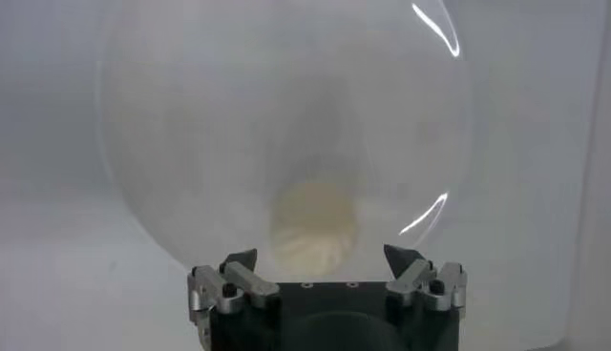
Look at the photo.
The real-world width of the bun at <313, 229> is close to 8 cm.
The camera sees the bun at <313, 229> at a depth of 29 cm.
